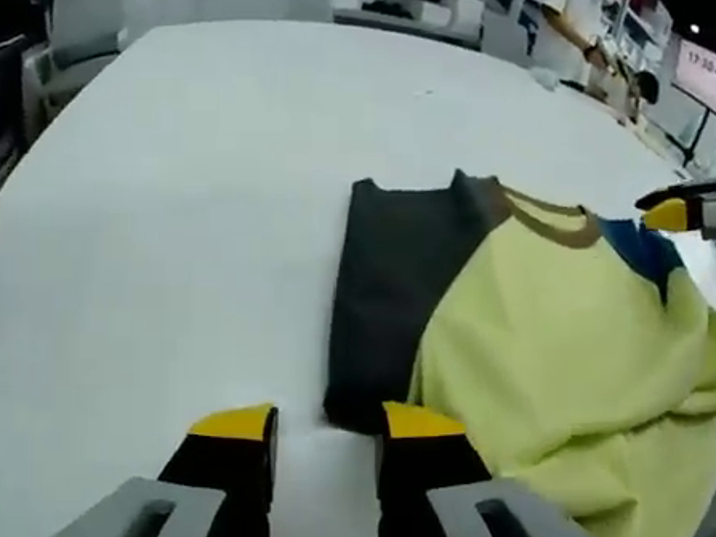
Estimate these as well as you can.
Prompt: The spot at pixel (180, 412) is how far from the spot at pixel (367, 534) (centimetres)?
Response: 8.8 cm

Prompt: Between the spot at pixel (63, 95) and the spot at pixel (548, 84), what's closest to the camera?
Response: the spot at pixel (548, 84)

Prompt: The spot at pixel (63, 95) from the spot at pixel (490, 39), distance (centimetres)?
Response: 262.2 cm

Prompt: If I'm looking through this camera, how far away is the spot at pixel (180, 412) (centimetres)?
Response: 11.4 cm

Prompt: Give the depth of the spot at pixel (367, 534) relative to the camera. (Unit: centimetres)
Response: 9.9 cm

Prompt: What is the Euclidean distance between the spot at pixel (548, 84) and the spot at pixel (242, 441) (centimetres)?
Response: 118.4 cm

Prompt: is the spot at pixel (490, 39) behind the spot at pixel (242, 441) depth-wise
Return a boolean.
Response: true

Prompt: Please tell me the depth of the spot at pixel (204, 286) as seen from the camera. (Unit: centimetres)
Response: 15.6 cm

